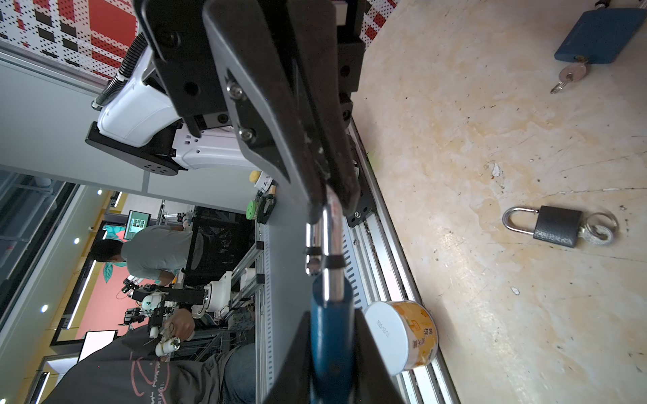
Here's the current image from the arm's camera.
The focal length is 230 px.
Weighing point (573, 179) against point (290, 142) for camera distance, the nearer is point (290, 142).
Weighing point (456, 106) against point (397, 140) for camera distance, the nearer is point (456, 106).
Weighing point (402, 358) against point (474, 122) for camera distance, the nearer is point (402, 358).
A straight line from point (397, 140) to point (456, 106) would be 102 mm long.
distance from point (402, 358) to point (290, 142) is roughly 275 mm
